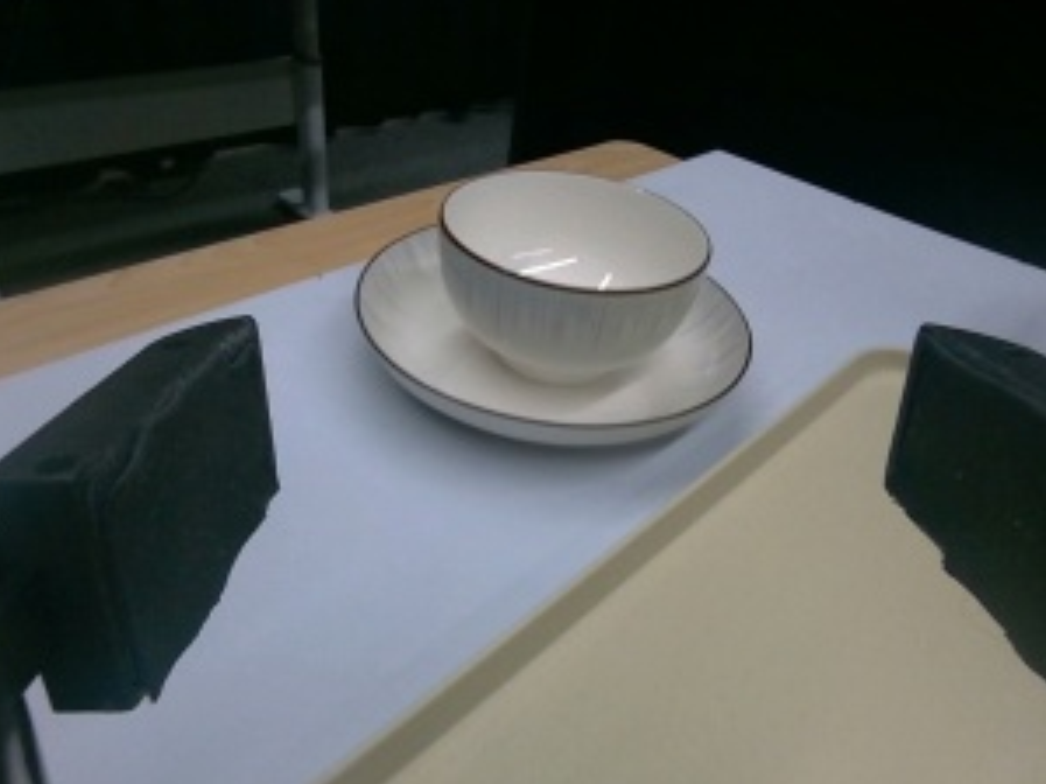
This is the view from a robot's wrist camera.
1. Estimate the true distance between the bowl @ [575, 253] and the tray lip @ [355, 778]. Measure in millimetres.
It's about 254 mm.
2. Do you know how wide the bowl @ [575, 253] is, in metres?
0.102 m or so.
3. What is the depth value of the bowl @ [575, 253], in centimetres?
It's 37.1 cm away.
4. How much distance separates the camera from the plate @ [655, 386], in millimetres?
I'd say 351 mm.
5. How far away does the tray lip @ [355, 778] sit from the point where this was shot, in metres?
About 0.190 m.
